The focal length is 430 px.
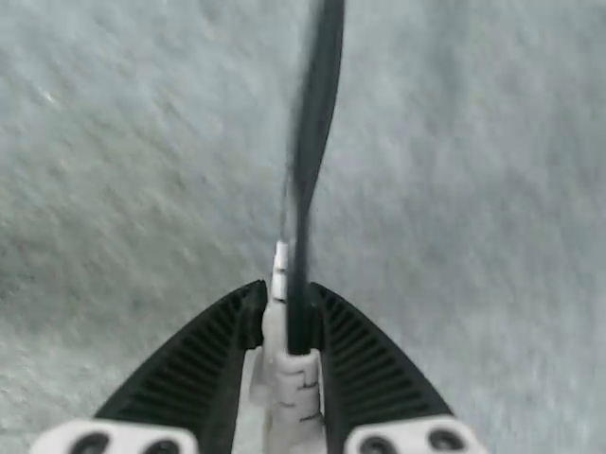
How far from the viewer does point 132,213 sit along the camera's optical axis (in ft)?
0.644

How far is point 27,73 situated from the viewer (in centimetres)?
16.8

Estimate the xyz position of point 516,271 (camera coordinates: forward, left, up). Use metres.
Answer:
(0.227, -0.114, -0.026)

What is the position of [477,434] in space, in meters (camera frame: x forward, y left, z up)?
(0.280, -0.116, -0.138)

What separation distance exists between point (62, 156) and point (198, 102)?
6.2 centimetres

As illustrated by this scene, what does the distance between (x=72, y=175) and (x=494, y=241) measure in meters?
0.202

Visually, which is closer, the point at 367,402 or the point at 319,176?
the point at 367,402

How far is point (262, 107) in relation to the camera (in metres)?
0.182

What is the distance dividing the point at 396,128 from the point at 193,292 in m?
0.126

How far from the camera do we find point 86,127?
0.586 ft

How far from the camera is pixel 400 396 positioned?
86 mm

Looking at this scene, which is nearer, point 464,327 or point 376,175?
point 376,175

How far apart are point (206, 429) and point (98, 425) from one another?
19 millimetres

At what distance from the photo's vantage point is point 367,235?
0.211 m

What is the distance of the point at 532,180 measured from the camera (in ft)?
0.674

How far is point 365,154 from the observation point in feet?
0.637
